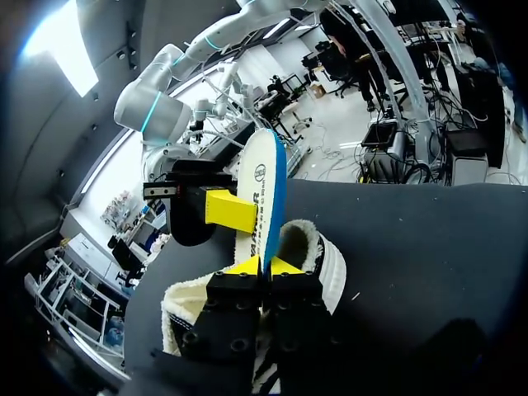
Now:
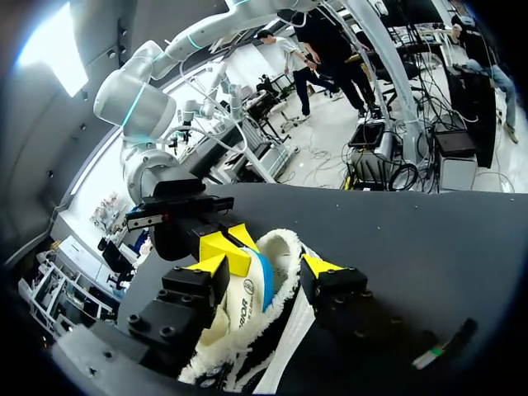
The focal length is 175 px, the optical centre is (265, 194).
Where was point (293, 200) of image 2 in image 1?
[312, 195]
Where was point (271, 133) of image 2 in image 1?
[284, 133]
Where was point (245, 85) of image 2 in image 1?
[256, 86]
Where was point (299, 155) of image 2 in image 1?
[312, 156]
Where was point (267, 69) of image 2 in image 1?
[278, 70]
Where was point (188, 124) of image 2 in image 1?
[201, 124]
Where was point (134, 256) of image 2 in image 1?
[145, 254]
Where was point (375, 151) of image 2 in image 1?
[388, 150]
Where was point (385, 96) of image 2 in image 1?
[396, 95]
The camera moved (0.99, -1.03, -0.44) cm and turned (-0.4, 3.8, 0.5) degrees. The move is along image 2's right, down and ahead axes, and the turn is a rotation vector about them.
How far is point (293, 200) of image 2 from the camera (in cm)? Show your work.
Match in image 1: (312, 195)
Lens distortion: small
With the camera's turn undone = (312, 195) rotated by (0.4, -3.8, -0.5) degrees = (300, 193)
Disparity in x = 300 - 293 = 7 px, too small to triangulate
Depth by eye ≈ 24.9 cm
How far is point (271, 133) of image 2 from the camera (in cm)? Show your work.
Match in image 1: (284, 133)
Lens distortion: small
With the camera's turn undone = (284, 133) rotated by (0.4, -3.8, -0.5) degrees = (272, 132)
Disparity in x = 272 - 271 = 1 px, too small to triangulate
Depth by eye ≈ 243.1 cm
